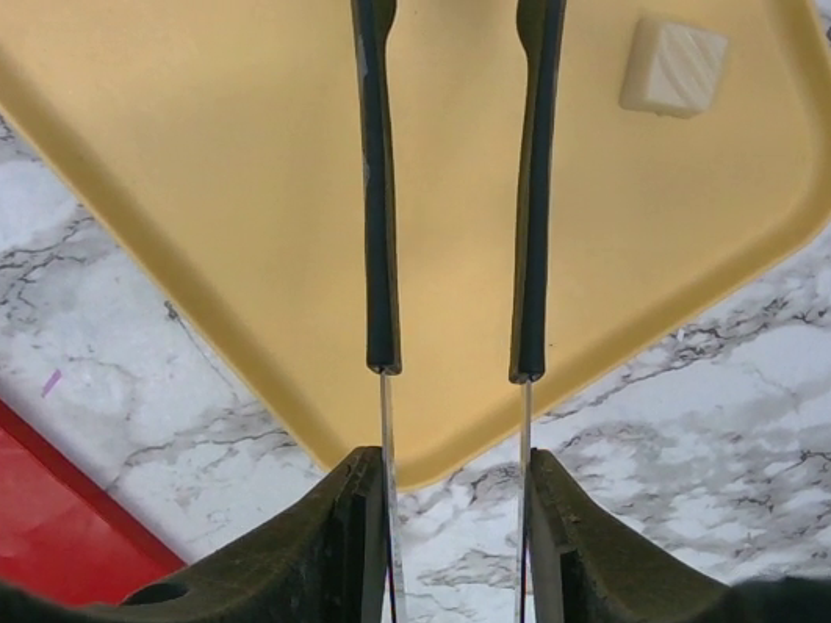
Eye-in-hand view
finger-to-yellow tray seen at <180, 99> gap: 14 cm
